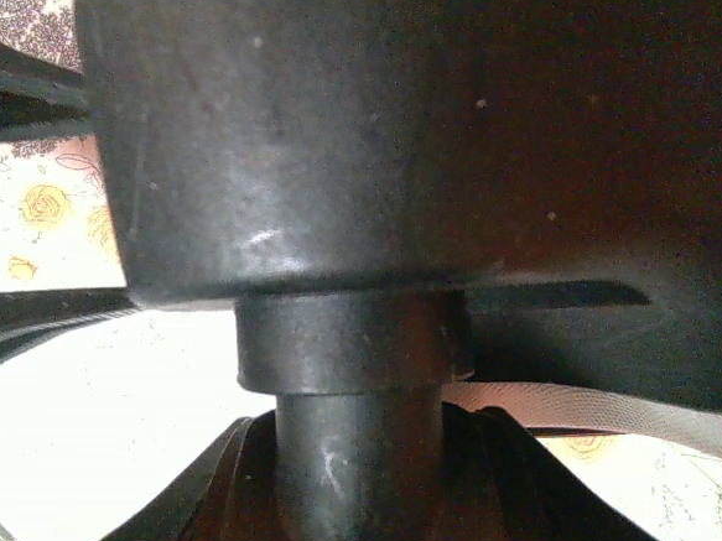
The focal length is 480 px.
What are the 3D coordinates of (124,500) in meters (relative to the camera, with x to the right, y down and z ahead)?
(-0.132, 0.129, 0.265)

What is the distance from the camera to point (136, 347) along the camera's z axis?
26.5 cm

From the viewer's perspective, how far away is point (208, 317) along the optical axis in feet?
0.868

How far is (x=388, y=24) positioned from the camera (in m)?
0.050

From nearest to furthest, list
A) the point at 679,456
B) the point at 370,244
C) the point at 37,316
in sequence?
the point at 370,244 → the point at 37,316 → the point at 679,456

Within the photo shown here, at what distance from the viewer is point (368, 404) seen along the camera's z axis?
65mm

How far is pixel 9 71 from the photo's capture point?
127 millimetres

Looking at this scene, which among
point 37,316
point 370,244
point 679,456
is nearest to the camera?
point 370,244

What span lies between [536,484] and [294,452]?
33 mm

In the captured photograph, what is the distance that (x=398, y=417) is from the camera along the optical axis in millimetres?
66

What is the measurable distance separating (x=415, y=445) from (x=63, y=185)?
0.895 feet

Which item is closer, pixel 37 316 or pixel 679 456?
pixel 37 316

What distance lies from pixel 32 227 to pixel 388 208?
28.2 centimetres

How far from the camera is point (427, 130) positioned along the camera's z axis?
0.175ft

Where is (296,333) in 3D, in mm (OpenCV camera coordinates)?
(-8, 8, 62)

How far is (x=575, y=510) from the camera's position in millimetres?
57

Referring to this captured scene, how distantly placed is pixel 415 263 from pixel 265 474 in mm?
43

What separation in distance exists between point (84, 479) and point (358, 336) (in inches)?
10.96

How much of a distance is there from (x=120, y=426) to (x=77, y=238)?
108mm

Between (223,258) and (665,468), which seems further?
(665,468)

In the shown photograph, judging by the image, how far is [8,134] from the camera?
161mm

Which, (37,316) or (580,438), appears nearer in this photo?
(37,316)

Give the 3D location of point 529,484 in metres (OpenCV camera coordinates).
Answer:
(0.022, 0.028, 0.063)
